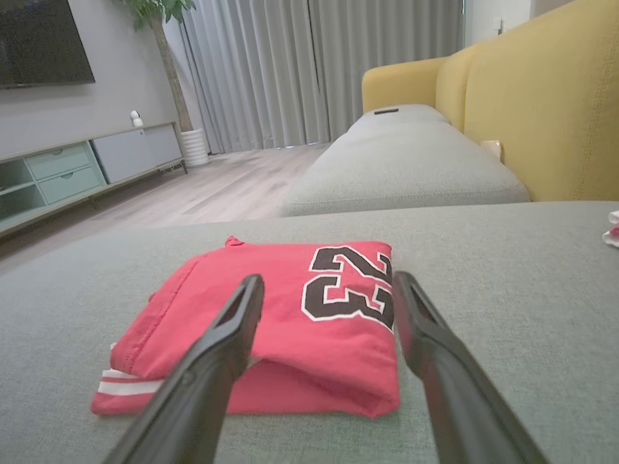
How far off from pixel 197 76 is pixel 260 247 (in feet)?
13.94

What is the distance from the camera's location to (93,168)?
7.346 feet

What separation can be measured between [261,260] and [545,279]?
252mm

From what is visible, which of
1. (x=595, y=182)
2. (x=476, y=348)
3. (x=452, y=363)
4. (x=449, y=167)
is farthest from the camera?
(x=449, y=167)

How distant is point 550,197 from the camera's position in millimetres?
602

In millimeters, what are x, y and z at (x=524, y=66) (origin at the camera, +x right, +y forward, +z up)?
(513, 750, 397)

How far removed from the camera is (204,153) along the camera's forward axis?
11.738ft

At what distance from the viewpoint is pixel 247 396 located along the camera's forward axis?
0.657 feet

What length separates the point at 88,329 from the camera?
30.7 cm

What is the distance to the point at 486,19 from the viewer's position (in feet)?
7.30

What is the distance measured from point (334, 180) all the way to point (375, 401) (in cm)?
63.7

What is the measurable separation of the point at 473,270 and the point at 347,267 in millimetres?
126

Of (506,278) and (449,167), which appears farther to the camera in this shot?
(449,167)

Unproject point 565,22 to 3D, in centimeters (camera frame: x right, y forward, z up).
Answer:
(48.1, 58.3, 39.7)

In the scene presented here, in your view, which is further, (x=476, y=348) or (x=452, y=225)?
(x=452, y=225)

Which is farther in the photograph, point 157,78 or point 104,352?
point 157,78

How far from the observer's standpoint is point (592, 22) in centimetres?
49.1

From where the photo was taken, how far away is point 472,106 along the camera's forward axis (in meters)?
1.31

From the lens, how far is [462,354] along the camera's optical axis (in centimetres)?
6.9

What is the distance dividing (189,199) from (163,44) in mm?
1991

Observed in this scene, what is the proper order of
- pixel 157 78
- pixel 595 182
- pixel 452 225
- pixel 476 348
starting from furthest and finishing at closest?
pixel 157 78
pixel 595 182
pixel 452 225
pixel 476 348

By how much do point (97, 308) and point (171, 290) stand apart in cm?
11.6

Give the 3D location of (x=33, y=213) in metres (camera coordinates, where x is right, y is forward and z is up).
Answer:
(-1.604, 1.875, 0.106)
